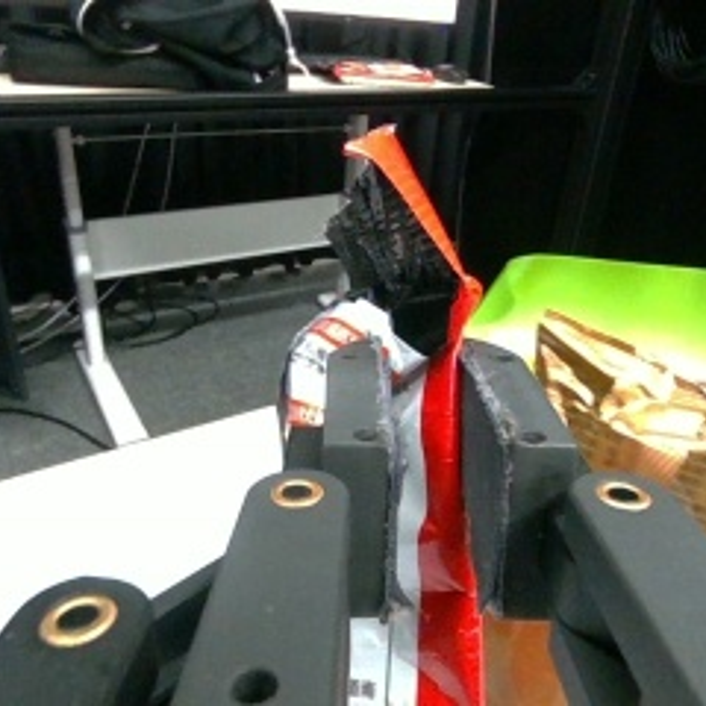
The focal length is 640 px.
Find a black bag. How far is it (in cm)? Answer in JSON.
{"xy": [219, 36], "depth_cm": 100.2}
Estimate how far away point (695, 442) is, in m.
0.170
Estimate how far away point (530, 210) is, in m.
1.497
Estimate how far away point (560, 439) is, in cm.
7.9
